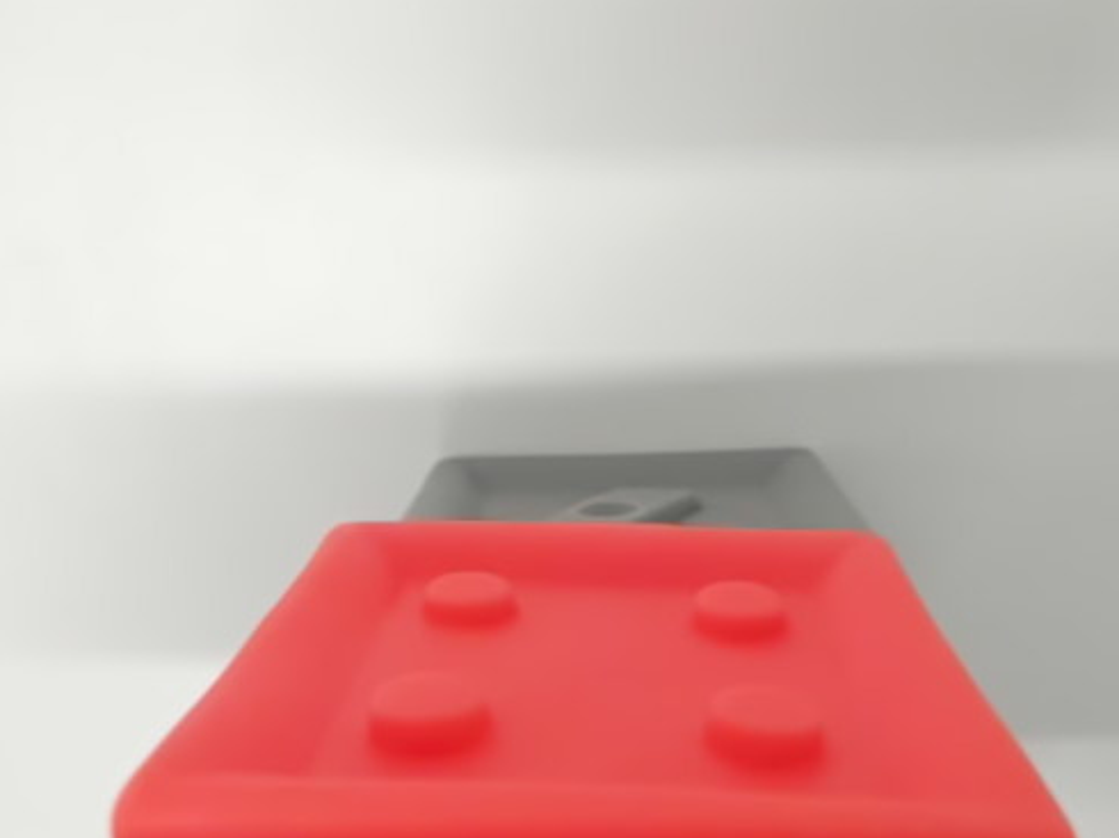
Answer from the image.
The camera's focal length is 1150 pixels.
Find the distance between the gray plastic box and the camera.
Around 6.2 inches.
